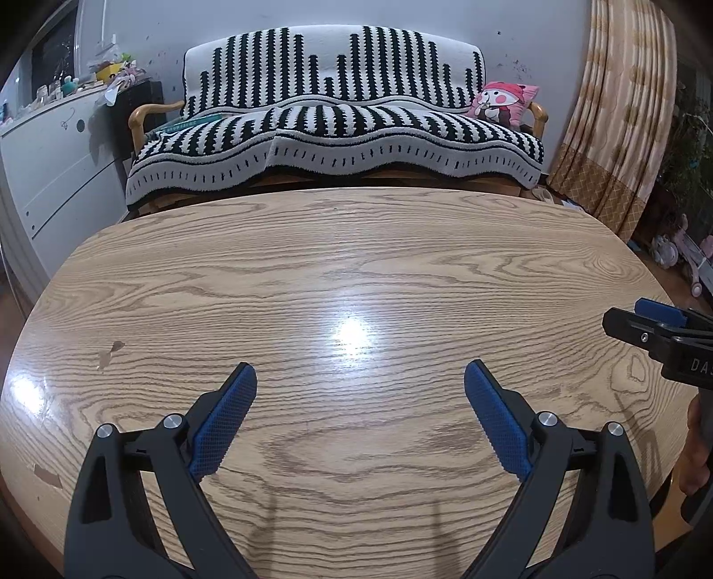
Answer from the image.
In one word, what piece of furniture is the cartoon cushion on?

Sofa

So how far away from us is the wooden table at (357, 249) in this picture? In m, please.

0.305

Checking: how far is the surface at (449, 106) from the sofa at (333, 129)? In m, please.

0.798

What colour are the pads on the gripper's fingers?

Blue

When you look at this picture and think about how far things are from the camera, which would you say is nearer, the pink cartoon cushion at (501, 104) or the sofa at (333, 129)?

sofa

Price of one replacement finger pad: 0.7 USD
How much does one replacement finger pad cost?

One replacement finger pad costs 0.7 USD.

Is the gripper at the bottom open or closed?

The gripper is open.

